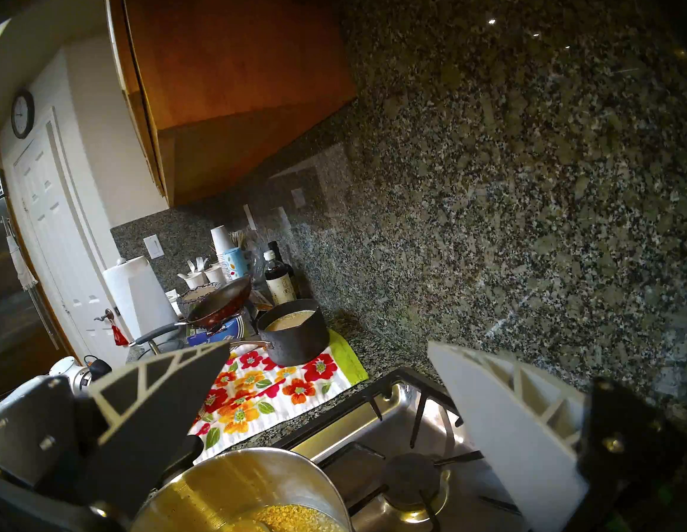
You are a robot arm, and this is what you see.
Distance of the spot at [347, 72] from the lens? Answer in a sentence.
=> The spot at [347, 72] is at a depth of 40.1 cm.
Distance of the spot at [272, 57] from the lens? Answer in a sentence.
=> The spot at [272, 57] is at a depth of 34.2 cm.
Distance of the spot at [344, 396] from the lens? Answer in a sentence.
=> The spot at [344, 396] is at a depth of 48.3 cm.
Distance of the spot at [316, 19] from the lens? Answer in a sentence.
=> The spot at [316, 19] is at a depth of 36.6 cm.
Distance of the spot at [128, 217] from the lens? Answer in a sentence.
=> The spot at [128, 217] is at a depth of 131.5 cm.
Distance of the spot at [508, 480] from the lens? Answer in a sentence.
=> The spot at [508, 480] is at a depth of 6.5 cm.
